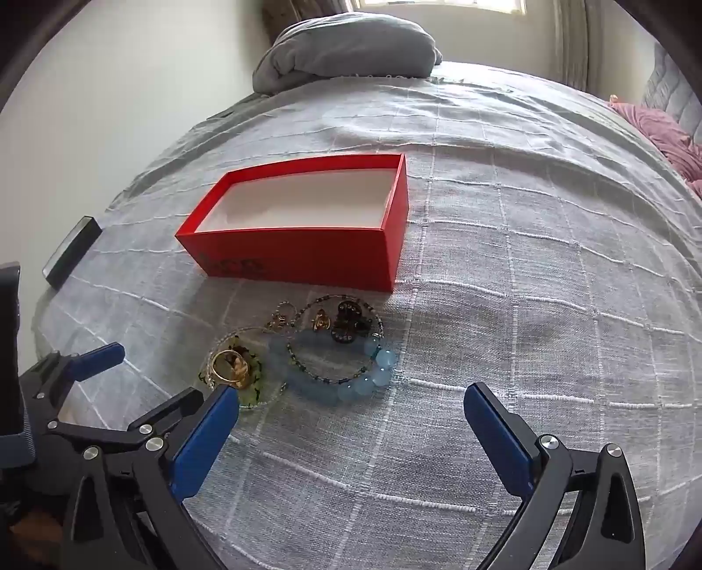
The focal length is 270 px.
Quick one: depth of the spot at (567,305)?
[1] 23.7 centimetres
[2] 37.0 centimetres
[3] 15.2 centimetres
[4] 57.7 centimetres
3
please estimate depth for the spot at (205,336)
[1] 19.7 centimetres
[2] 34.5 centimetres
1
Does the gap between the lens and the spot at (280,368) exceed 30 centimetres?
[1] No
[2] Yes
1
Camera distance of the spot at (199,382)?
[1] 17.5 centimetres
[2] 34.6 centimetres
1
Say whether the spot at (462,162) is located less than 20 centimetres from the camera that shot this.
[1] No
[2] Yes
1
